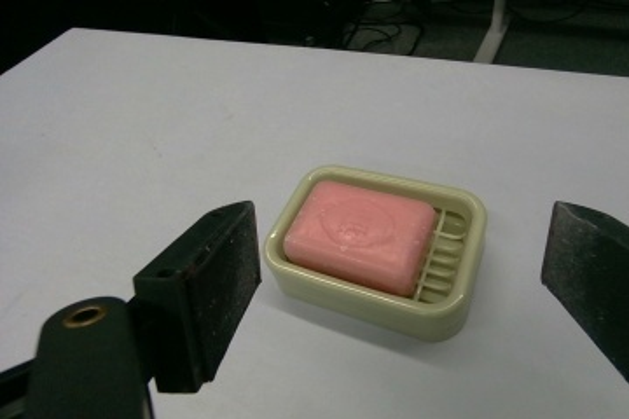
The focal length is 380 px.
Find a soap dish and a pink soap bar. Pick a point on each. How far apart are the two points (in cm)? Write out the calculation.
Soap dish: pixel (425, 315), depth ≈ 18.9 cm
Pink soap bar: pixel (359, 234), depth ≈ 20.7 cm
Offset across the image ≈ 5.1 cm
Depth offset = 20.7 - 18.9 = 1.8 cm
Distance = sqrt(offset across the image^2 + depth offset^2) = sqrt(5.1^2 + 1.8^2) = 5.4 cm
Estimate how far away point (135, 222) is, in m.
0.298
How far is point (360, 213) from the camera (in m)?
0.214
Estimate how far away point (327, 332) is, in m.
0.222
